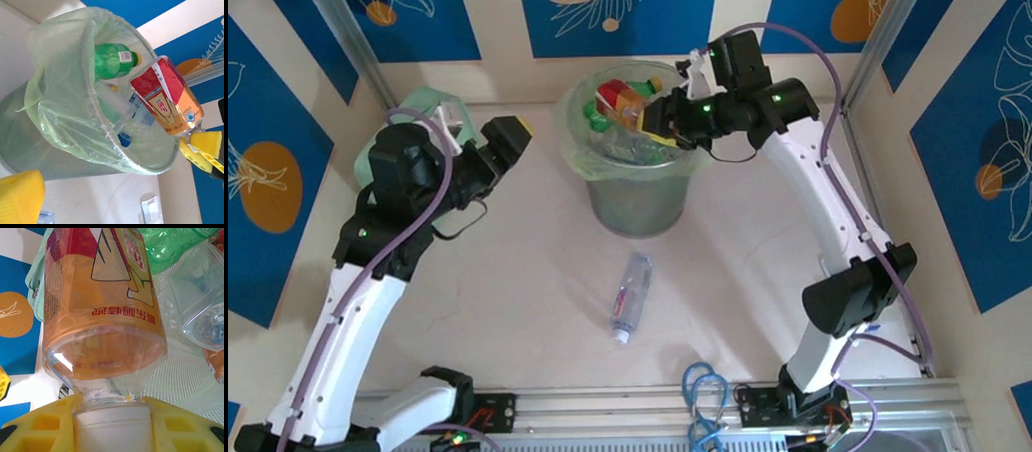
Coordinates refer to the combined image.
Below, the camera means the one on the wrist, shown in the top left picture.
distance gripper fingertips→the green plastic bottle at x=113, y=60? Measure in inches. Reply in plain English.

Straight-line range from the fingertips to the green plastic bottle at x=113, y=60: 10.4 in.

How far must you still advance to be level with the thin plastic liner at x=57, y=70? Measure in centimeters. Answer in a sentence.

Projected onto the approach axis, the distance from the fingertips to the thin plastic liner at x=57, y=70 comes to 17.0 cm.

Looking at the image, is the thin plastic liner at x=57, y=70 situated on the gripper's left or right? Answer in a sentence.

Relative to the end effector, the thin plastic liner at x=57, y=70 falls on the left.

